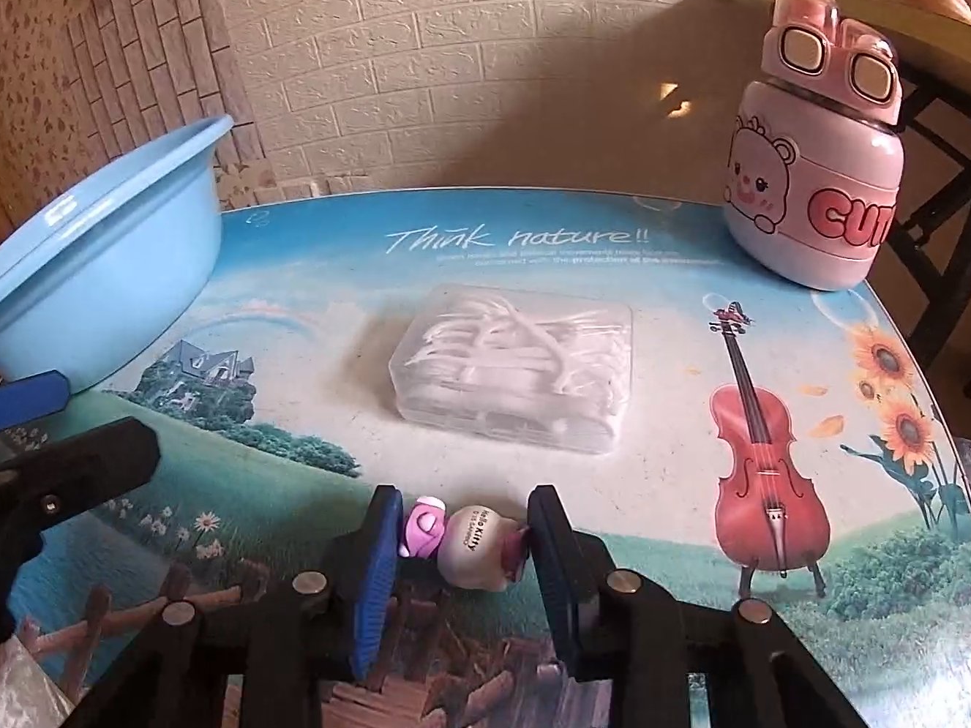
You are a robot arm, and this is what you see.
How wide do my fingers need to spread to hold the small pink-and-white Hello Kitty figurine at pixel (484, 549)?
0.9 in.

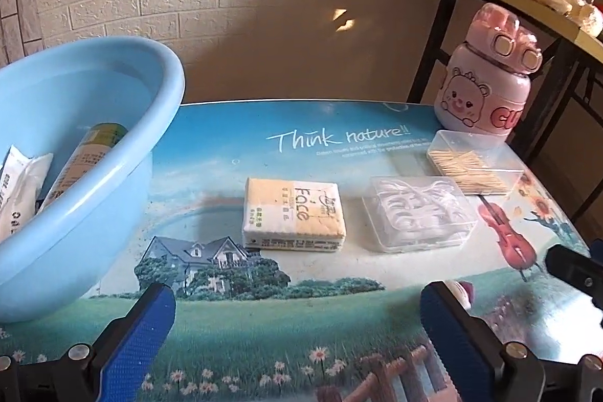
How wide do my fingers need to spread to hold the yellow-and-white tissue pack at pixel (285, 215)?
2.4 in.

